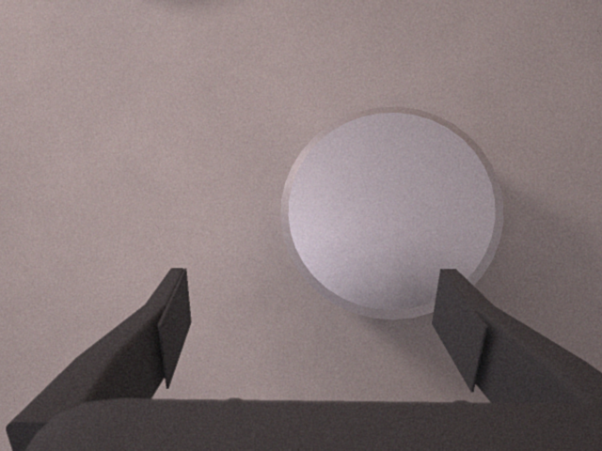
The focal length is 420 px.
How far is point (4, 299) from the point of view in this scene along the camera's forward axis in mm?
223

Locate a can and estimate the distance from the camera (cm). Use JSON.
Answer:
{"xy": [390, 210], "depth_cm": 16.4}

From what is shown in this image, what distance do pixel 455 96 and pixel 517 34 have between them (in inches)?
1.52

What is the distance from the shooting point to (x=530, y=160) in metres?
0.192

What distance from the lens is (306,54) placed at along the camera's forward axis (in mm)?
212

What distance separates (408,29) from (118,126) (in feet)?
0.521

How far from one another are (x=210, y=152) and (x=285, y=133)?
0.133ft

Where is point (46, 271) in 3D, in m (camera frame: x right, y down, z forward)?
(-0.142, 0.025, 0.221)

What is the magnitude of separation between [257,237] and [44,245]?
0.123m

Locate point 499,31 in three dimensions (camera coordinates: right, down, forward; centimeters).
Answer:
(9.1, -9.0, 20.0)

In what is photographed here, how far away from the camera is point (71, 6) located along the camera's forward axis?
23.7 cm

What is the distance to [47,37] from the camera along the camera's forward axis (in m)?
0.237

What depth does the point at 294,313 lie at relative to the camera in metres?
0.200

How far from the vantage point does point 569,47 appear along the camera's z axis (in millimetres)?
195

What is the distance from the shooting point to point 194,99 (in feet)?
0.718
